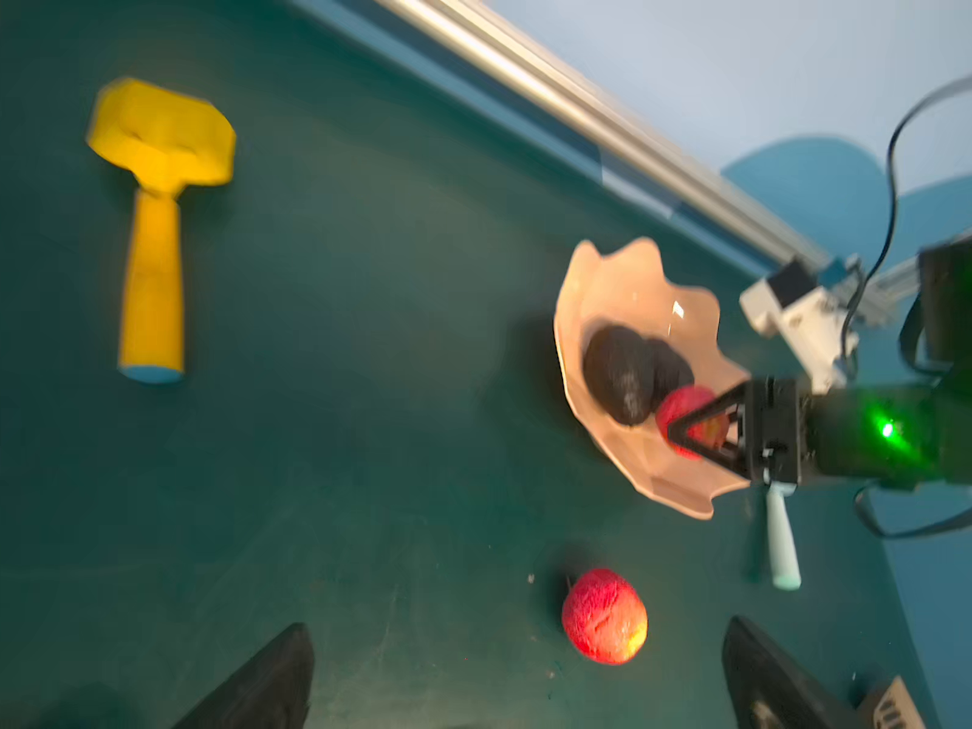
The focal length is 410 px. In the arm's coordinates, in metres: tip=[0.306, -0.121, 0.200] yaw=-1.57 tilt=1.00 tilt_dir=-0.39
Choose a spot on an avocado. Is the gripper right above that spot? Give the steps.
Avocado: at (617, 358)
Spot straight below the gripper: (363, 586)
Gap right in the image ≈ 0.171 m
Gap up in the image ≈ 0.160 m
Image right, in the arm's axes = (cos(yaw), sin(yaw)) = (cos(-1.57), sin(-1.57)) = (0.001, -1.000)
Image up, in the arm's axes = (-sin(yaw), cos(yaw)) = (1.000, 0.001)
Move = gap right · image right + gap up · image up = 0.171 · (0.001, -1.000) + 0.160 · (1.000, 0.001) = (0.160, -0.171) m
New position = tip + move = (0.306, -0.121) + (0.160, -0.171) = (0.466, -0.292) m
Distance to move = √(0.160² + (-0.171)²) = 0.234 m
Lined up (within 0.02 m)? 0.234 ≥ 0.02, so no
